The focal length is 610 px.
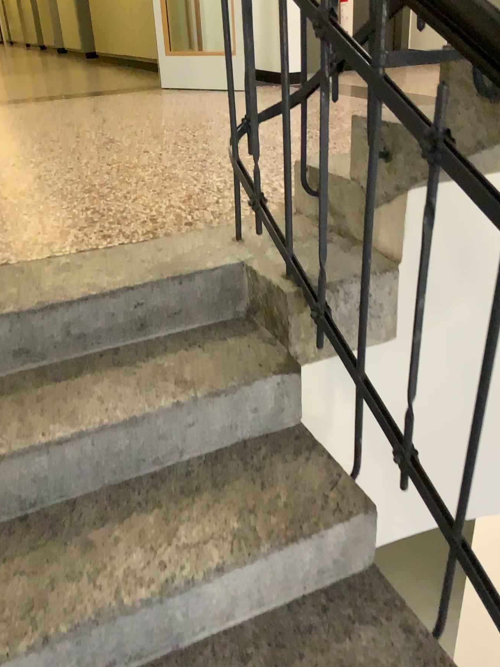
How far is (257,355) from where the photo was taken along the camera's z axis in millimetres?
1409

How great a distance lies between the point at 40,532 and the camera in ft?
3.77

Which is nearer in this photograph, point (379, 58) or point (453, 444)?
point (379, 58)

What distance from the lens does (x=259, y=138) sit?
2160 millimetres

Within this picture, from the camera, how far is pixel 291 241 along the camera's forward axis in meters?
1.61

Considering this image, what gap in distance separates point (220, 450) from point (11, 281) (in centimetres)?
66

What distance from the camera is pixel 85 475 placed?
1.22 metres

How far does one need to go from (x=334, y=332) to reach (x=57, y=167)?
6.31ft

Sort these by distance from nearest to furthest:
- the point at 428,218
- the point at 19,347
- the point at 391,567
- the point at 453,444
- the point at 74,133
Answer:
the point at 428,218 → the point at 19,347 → the point at 453,444 → the point at 391,567 → the point at 74,133

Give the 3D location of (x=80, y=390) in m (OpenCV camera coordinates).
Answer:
(-0.37, 0.12, 1.31)

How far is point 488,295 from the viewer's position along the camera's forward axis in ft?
5.18

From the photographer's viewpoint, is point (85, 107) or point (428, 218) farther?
point (85, 107)

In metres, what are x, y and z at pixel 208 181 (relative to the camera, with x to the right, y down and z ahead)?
(-0.16, -0.58, 2.31)

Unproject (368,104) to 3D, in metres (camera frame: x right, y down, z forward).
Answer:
(0.19, -0.37, 0.96)

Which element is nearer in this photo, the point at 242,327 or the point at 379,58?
the point at 379,58

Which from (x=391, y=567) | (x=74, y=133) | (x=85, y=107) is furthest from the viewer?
(x=85, y=107)

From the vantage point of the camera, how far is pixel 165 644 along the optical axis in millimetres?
1077

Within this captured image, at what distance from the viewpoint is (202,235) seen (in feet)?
5.63

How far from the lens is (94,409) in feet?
4.06

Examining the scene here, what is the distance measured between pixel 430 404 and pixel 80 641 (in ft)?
3.59

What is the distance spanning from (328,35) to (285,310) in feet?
1.94

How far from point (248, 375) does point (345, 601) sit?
487mm

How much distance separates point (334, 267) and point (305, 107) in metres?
0.73
